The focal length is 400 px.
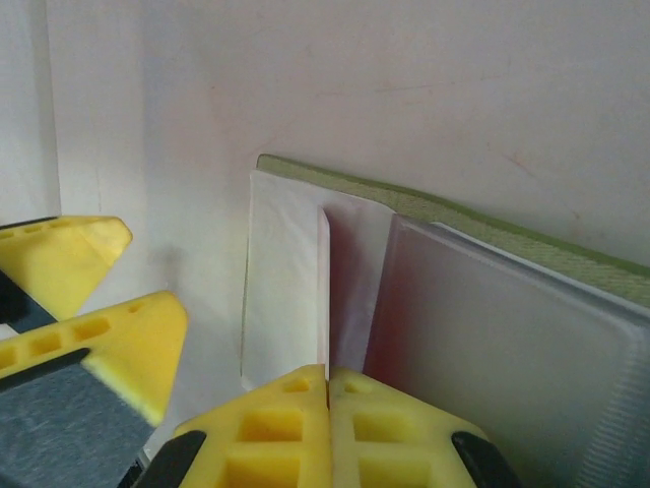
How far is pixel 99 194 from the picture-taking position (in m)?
0.371

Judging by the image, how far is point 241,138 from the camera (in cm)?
17.5

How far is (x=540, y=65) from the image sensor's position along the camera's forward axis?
84 mm

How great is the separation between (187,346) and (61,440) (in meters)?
0.137

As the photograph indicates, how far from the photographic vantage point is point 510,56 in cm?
8.8

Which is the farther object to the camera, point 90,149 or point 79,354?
point 90,149

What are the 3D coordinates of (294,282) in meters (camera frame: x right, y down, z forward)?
(-0.011, 0.015, 0.154)

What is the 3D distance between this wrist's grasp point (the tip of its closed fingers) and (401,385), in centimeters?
3.3

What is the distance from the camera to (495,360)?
97 millimetres

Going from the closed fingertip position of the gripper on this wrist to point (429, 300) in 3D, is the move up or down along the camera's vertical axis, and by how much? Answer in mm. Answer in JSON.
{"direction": "up", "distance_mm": 18}

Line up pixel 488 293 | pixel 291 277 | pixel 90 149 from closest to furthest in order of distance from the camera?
1. pixel 488 293
2. pixel 291 277
3. pixel 90 149

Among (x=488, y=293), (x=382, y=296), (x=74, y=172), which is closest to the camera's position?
(x=488, y=293)

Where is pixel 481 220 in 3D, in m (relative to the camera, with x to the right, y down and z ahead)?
(0.038, -0.006, 0.096)

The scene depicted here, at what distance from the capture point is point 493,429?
97mm

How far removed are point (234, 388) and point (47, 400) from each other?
0.354 ft

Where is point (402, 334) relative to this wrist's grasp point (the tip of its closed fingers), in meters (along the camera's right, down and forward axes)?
(0.022, -0.007, 0.022)

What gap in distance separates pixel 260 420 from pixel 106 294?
36.7cm

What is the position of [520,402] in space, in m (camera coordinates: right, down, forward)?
(0.046, 0.037, 0.092)

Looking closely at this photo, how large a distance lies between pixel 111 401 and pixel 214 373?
10.8 centimetres

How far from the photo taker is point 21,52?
1.645 feet

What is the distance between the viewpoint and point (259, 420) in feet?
0.236

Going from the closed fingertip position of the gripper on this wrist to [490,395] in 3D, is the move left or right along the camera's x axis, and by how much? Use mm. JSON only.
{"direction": "right", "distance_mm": 40}

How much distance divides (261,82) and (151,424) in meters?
0.129

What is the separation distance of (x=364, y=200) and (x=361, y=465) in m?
0.081

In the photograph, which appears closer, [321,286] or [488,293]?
[488,293]

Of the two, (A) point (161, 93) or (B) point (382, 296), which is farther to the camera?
(A) point (161, 93)

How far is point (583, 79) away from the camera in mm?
78
